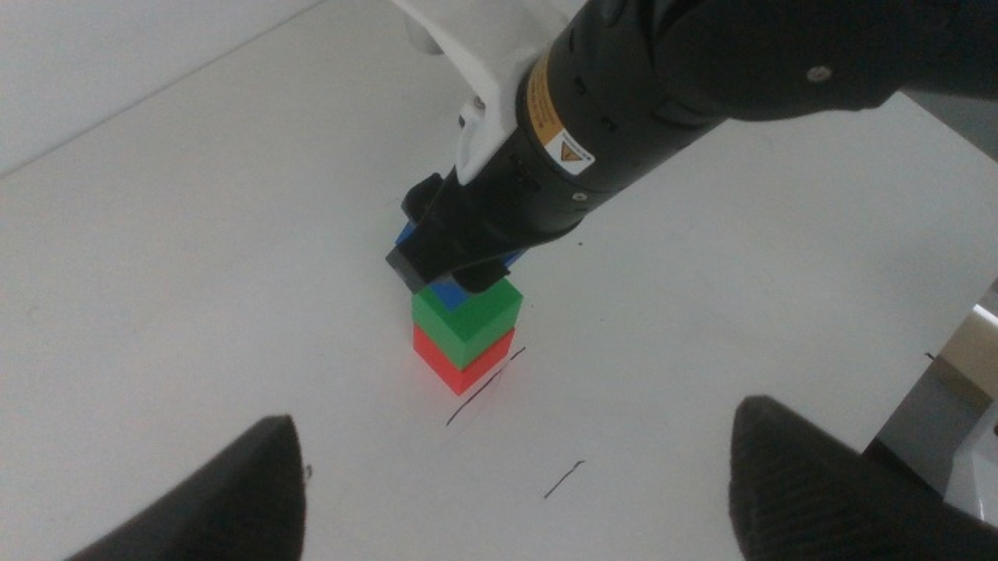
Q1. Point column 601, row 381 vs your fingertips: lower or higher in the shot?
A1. higher

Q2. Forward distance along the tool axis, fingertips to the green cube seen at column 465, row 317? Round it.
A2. 0.27 meters

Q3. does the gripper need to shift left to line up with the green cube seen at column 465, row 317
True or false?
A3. true

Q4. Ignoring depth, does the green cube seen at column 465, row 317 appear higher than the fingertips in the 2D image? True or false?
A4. true

